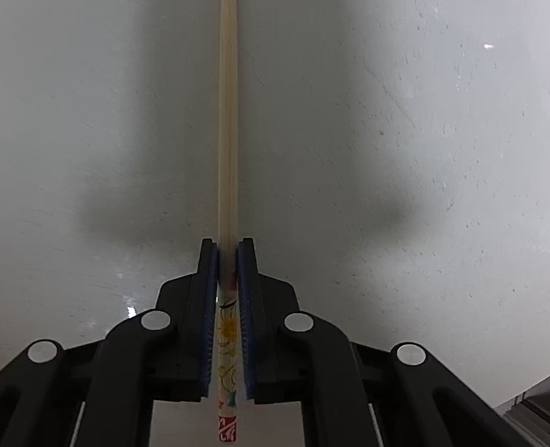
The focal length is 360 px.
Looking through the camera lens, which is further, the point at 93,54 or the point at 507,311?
the point at 507,311

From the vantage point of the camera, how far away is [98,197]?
13.3 centimetres

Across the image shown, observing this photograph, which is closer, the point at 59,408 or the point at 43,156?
the point at 59,408

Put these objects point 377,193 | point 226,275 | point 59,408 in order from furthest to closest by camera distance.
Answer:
point 377,193, point 226,275, point 59,408

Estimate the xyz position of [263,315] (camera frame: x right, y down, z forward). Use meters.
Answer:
(-0.002, 0.022, 0.087)

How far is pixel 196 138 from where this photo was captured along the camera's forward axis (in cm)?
13.4

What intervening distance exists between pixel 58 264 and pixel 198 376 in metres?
0.099

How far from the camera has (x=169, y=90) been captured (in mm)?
131

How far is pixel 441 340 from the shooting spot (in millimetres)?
155

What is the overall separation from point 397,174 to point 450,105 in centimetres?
4.3

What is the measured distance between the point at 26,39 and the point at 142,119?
0.075m

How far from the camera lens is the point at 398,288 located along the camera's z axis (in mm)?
149

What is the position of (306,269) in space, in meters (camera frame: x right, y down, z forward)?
(0.013, 0.018, 0.144)

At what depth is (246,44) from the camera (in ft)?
0.436

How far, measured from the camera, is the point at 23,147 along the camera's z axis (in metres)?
0.126

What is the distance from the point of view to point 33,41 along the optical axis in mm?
122

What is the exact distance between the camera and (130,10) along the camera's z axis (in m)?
0.126

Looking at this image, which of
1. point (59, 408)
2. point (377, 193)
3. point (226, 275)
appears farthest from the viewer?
point (377, 193)

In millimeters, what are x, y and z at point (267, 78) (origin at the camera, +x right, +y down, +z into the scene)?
(-2, -57, 135)

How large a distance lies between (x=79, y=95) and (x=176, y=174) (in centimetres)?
5.5

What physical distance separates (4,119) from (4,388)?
0.129m

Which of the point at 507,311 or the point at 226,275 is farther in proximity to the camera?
the point at 507,311

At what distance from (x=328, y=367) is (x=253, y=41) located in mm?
123
